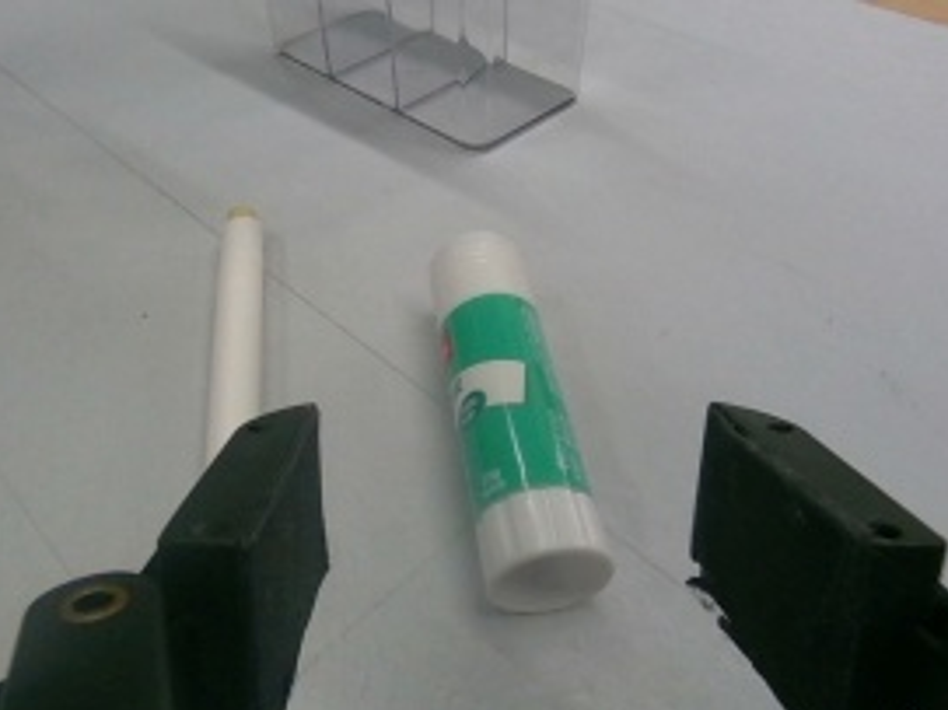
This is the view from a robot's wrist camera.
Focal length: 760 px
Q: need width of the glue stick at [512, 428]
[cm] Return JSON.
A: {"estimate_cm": 2.3}
